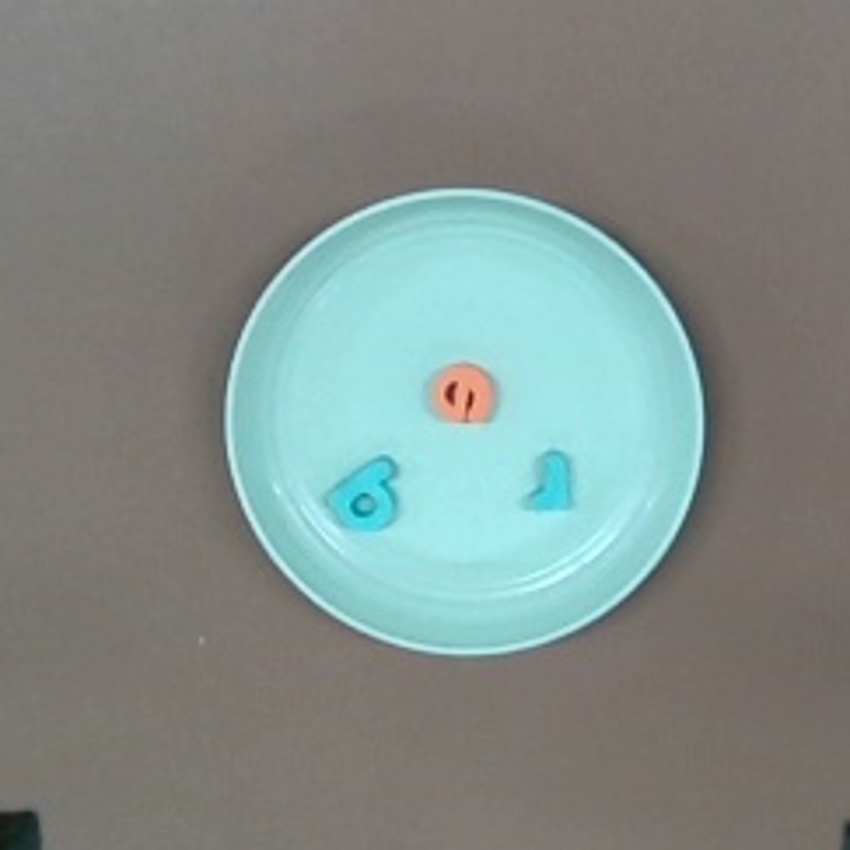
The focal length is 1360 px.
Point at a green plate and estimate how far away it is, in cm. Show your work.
Location: (627, 337)
Endpoints: (225, 423), (704, 423)
Span in pixels = 704 - 225 = 479 px
Actual span: about 20.0 cm
Distance from the camera = focal length * actual span / span in pixels = 1360 * 20.0 / 479 = 56.8 cm
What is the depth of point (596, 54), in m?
0.559
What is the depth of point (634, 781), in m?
0.617
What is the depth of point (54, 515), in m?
0.602
